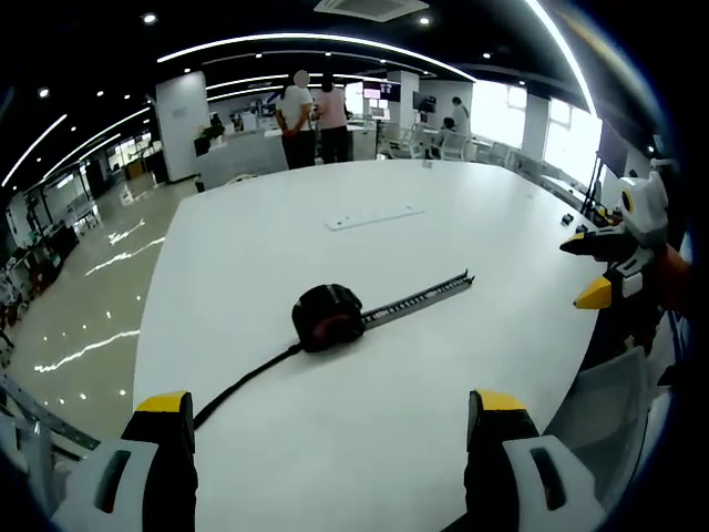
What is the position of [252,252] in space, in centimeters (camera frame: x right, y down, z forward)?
(-19.2, -6.2, 47.9)

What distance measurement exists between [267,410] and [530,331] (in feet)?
1.439

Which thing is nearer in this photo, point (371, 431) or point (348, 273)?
point (371, 431)

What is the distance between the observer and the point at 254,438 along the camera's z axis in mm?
213

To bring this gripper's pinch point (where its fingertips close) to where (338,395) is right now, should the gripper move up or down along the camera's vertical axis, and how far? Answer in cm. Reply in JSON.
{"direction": "down", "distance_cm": 8.0}

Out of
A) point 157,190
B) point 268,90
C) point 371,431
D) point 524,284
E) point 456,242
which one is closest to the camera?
point 371,431

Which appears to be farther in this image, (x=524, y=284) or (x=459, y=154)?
(x=459, y=154)

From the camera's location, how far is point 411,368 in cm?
28.5

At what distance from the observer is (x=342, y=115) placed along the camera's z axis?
8.329ft

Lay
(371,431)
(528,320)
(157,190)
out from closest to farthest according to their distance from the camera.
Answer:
(371,431), (528,320), (157,190)

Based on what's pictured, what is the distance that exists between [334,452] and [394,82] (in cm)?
458.8

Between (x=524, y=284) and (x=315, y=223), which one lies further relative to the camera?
(x=315, y=223)

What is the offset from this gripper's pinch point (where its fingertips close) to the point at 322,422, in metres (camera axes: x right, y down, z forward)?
(-0.024, 0.105, 0.118)

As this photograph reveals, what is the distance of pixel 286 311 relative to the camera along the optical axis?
0.357 metres

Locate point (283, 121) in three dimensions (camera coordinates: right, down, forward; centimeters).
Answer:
(-69.4, -191.1, 227.9)

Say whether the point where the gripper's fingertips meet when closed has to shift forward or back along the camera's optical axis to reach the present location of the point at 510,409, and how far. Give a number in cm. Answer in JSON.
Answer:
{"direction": "back", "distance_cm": 4.7}

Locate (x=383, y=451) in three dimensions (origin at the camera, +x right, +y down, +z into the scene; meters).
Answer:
(0.047, 0.188, 0.206)

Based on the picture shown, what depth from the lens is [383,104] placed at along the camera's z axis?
3.197 m

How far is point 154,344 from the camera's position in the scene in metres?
0.294

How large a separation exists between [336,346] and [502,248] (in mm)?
504

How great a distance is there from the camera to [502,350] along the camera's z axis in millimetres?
291

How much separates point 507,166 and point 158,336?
595.2cm

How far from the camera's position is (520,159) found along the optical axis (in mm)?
3542

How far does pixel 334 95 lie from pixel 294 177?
242.8 centimetres

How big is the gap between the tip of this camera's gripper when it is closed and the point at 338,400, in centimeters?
16.3

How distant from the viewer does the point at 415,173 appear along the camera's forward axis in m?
0.952

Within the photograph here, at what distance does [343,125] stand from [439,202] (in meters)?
2.656
